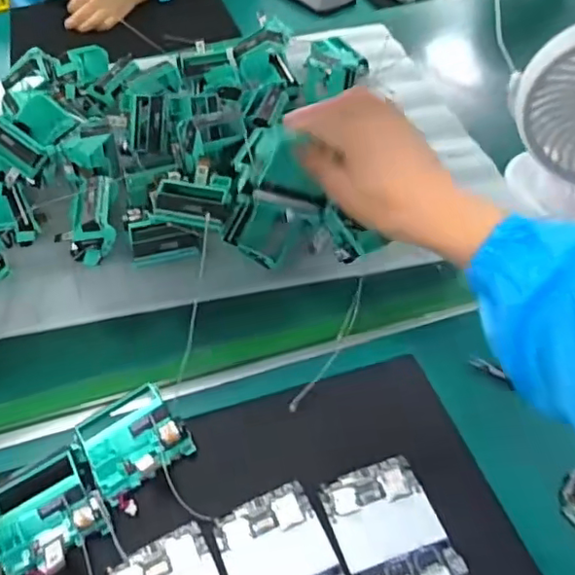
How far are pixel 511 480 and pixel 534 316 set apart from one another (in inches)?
6.03

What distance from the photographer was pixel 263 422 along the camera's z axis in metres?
0.495

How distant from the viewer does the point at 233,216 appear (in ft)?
1.655

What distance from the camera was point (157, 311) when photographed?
0.523m

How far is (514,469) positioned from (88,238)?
380 mm

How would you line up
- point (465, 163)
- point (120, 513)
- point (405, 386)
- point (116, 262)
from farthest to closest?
point (465, 163)
point (116, 262)
point (405, 386)
point (120, 513)

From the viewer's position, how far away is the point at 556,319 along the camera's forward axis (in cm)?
33.5

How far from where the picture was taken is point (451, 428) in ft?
1.510

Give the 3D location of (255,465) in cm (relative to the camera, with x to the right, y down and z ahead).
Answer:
(-2.9, 14.1, 48.9)

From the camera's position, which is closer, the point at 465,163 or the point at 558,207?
the point at 558,207

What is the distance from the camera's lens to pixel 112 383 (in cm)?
51.9

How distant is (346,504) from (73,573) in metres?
0.184

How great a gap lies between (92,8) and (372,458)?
733 millimetres

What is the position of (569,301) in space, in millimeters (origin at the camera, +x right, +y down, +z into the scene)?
(148, 4, 331)

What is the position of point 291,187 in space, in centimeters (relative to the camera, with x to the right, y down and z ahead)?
(0.2, -7.6, 42.2)

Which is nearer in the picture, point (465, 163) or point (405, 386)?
point (405, 386)

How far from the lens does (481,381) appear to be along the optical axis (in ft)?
1.544

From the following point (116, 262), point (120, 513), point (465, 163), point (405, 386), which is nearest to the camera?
point (120, 513)

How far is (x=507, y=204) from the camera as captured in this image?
0.617 m

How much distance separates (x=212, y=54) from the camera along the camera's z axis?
69.9cm

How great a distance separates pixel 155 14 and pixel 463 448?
0.760 m

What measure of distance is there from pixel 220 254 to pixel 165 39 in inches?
19.09

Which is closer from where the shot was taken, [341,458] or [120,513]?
[120,513]
